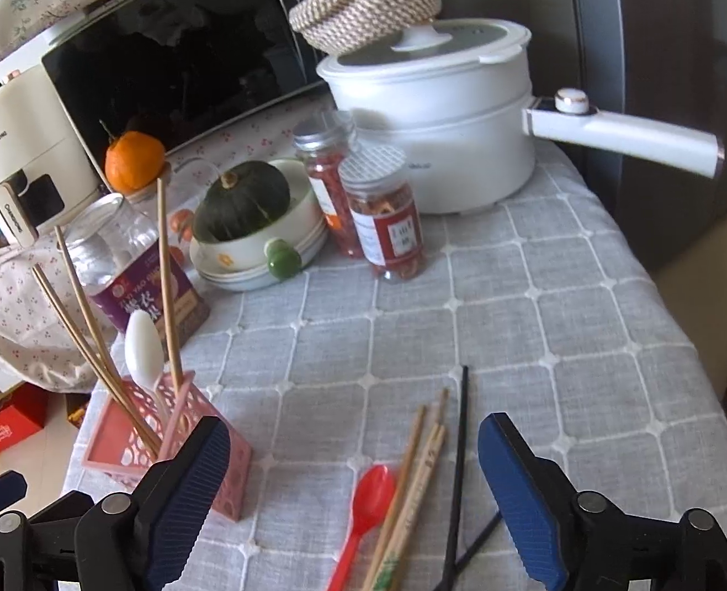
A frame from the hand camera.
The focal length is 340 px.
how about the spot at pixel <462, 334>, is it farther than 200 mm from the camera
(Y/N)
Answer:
Y
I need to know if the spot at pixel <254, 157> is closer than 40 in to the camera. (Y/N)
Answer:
Y
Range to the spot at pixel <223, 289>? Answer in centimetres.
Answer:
Approx. 45.8 cm
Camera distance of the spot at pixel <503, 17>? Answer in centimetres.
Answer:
Approx. 47.9 cm
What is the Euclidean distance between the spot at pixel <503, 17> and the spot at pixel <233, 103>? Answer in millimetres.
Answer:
Approx. 426 mm
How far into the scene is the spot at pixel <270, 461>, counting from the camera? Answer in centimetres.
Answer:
Approx. 29.3 cm
